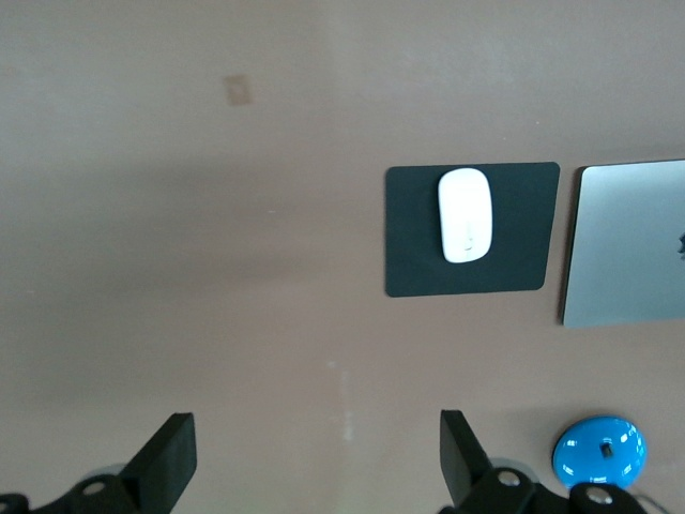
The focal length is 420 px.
Q: Estimate the sideways and vertical offset of the mouse from the gripper's line of sight.
A: Right 15.0 cm and up 8.7 cm
Q: how far do I still have to push forward to be even with the mouse
A: 32.9 cm
